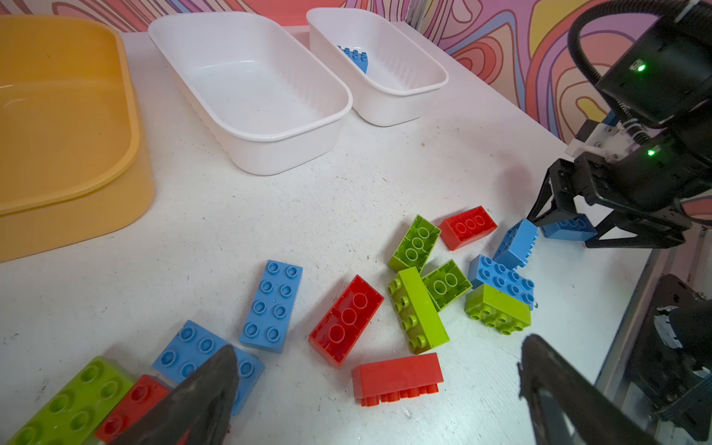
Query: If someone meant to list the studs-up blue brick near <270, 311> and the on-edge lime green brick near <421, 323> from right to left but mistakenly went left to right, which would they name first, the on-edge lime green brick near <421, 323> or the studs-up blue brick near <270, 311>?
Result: the studs-up blue brick
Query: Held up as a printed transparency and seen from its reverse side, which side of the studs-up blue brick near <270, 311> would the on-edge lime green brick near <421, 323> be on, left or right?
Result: left
